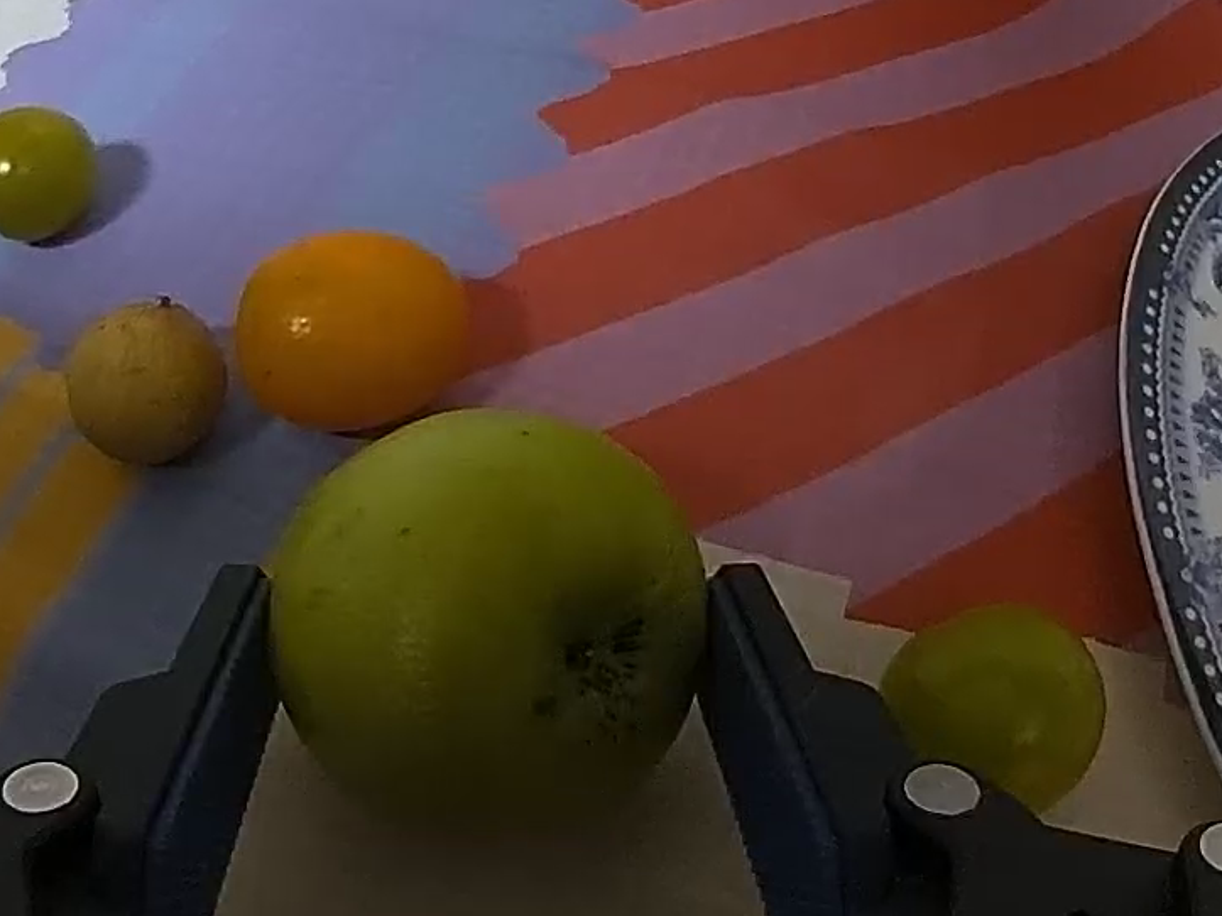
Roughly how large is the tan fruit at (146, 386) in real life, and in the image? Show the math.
Actual size ≈ 2.5 cm
Edges: (127, 306), (165, 461)
Apparent size = √((165 − 127)² + (461 − 306)²) = 160 px
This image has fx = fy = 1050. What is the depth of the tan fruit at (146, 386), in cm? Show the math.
Distance = focal length × actual size / apparent size = 1050 × 2.5 / 160 = 16.4 cm
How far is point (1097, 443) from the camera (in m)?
0.149
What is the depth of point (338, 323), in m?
0.150
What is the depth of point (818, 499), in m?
0.149
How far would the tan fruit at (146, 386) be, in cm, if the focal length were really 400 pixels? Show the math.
Distance = focal length × actual size / apparent size = 400 × 2.5 / 160 = 6.2 cm
